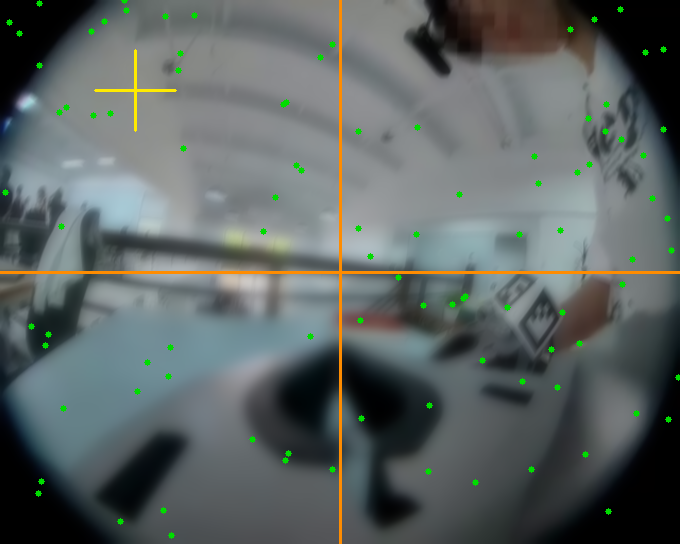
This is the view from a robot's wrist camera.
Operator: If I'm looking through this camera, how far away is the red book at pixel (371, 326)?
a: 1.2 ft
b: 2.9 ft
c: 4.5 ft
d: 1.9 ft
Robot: d
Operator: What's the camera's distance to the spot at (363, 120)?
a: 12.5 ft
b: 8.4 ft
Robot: b
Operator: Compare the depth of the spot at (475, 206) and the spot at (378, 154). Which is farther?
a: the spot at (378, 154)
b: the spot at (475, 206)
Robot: a
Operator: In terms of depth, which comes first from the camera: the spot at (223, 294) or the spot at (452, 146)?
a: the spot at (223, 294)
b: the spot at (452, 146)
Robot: a
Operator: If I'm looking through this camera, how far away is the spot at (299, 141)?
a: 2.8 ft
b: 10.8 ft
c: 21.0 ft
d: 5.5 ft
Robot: b
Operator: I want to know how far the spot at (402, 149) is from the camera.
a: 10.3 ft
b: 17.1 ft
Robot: a
